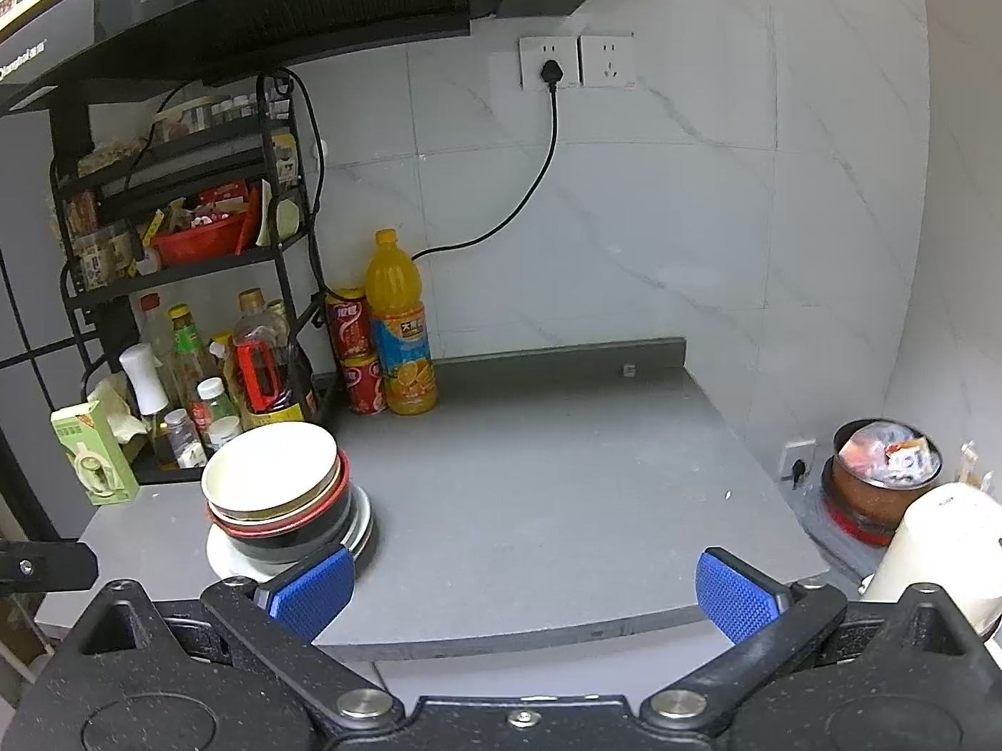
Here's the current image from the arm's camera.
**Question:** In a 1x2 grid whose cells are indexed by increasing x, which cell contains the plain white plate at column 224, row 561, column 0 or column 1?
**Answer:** Column 0

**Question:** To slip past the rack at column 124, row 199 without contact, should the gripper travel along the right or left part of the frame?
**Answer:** Right

